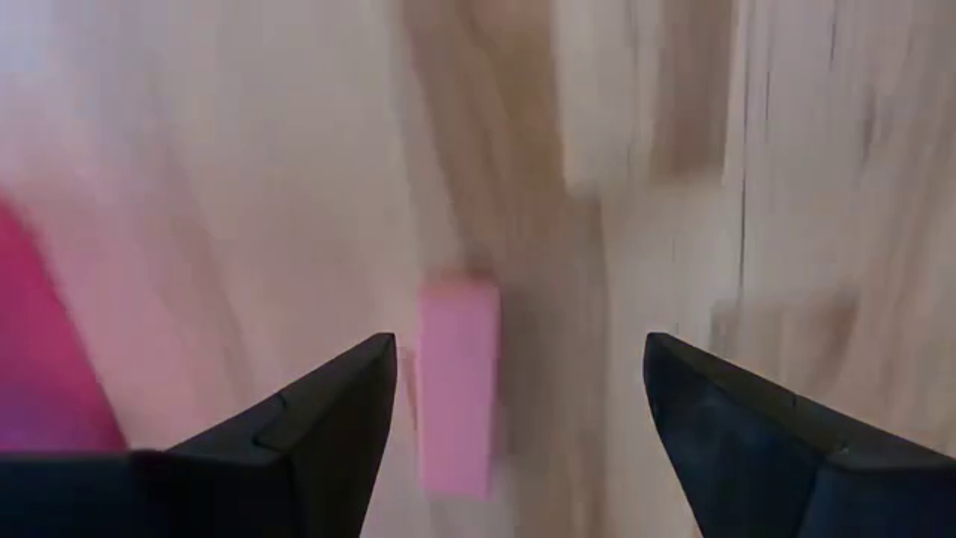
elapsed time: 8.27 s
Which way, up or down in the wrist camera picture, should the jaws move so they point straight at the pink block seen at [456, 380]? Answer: Down
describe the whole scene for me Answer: The camera looks down at a light wood surface with darker brown patches of grain. A pink rectangular block sits between two black gripper fingers, and a bright pinkish-red object is partly visible at the left edge. The image is somewhat blurry.
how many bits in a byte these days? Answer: Eight bits
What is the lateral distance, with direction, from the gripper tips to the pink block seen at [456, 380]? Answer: Left 1.8 cm
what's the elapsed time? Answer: The elapsed time is 8.27 s.
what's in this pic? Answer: A blurry wrist-camera view of a pink rectangular block on a wood-grain surface, with two black gripper fingers at the bottom.
